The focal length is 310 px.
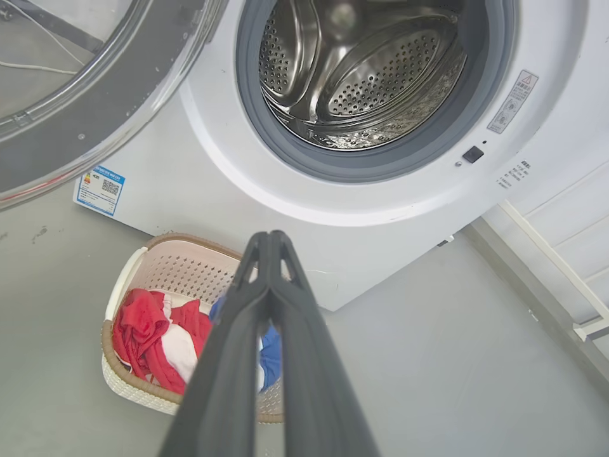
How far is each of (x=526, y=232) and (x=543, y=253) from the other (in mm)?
156

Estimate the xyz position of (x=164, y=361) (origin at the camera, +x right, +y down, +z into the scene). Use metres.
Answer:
(-0.187, 0.178, 0.404)

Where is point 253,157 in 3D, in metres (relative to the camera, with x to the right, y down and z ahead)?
(-0.082, -0.113, 0.489)

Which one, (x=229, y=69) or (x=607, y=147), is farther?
(x=607, y=147)

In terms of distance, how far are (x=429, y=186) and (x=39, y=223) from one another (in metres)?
0.68

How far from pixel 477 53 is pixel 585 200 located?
1.64 metres

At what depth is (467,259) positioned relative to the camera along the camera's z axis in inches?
60.39

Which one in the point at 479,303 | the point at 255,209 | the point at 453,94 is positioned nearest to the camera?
the point at 453,94

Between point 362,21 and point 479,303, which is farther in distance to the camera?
point 479,303

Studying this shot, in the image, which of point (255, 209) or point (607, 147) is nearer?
point (255, 209)

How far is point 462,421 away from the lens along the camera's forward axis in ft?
2.77

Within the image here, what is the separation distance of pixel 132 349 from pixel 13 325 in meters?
0.20

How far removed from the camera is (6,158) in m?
0.22

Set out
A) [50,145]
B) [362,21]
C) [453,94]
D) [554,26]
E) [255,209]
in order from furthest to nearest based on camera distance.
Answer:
[362,21]
[255,209]
[453,94]
[554,26]
[50,145]

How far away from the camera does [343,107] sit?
2.651 feet

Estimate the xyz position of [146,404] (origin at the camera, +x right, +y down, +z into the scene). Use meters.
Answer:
(-0.216, 0.243, 0.412)

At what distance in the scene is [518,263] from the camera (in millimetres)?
1789

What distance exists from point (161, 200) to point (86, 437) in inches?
14.35

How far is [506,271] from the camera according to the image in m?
1.71

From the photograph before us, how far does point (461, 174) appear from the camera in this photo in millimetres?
503

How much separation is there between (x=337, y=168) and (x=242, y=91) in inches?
7.38

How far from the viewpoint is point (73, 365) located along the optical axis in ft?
1.42

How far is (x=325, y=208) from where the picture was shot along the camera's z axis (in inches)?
21.86
